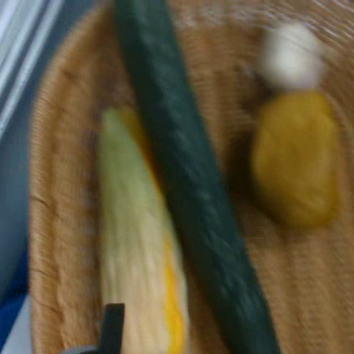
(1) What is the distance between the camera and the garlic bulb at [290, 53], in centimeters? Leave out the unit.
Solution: 37.5
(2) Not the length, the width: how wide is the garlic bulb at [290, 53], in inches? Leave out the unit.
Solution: 1.7
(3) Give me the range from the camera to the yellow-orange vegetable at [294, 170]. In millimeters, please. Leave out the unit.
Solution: 355
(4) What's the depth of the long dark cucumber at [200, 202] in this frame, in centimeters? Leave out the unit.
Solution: 34.0
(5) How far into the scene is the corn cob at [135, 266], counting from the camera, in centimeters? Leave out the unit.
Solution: 34.9
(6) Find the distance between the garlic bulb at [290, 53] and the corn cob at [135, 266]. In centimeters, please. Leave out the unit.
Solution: 17.6
